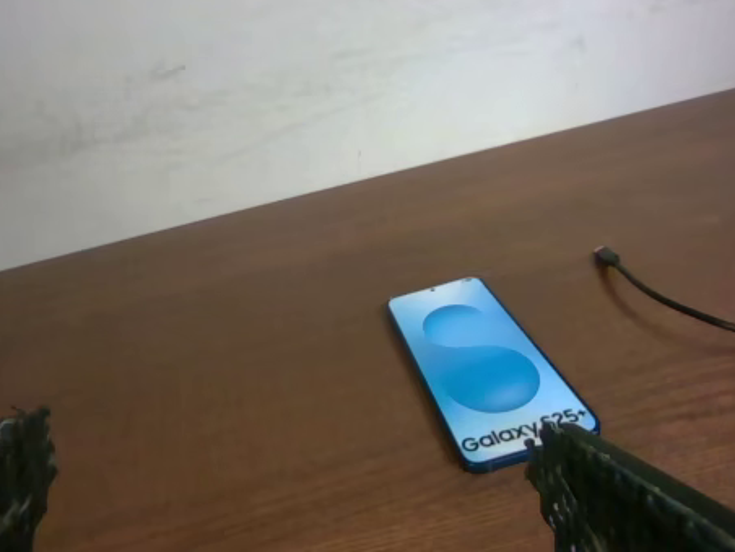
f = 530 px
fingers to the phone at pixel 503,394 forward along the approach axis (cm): 16.9
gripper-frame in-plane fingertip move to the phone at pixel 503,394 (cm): right by 11.7 / down by 13.2
